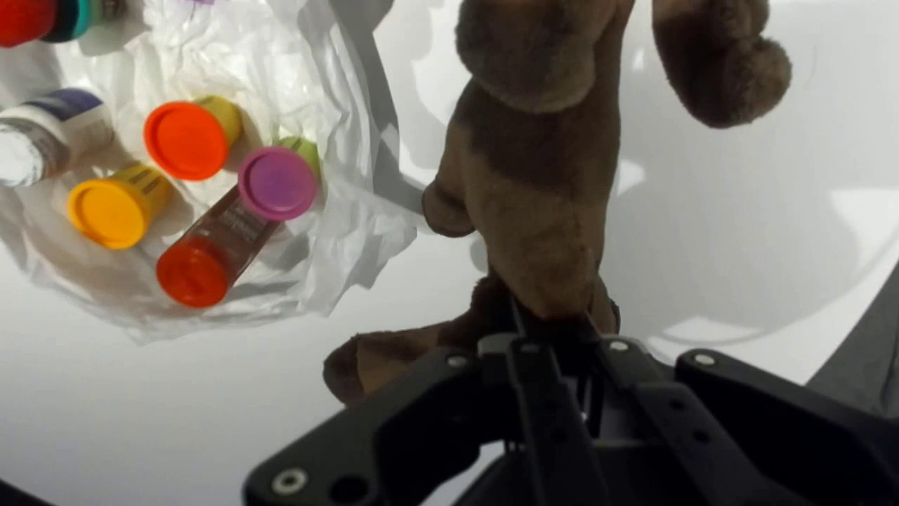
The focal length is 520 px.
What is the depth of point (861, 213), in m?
0.404
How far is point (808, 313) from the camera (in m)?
0.454
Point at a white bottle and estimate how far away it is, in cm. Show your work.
Pixel: (57, 127)
Opposite edges: (36, 98), (63, 172)
Size in the image = sqrt((63 - 36)**2 + (172 - 98)**2) = 79 px
Actual size ~ 4.8 cm
Depth = focal length * actual size / size in the image = 520 * 4.8 / 79 = 31.6 cm
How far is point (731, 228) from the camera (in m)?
0.415
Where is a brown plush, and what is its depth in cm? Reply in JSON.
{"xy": [520, 188], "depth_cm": 13.6}
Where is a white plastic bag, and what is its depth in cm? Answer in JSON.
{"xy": [254, 51], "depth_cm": 33.3}
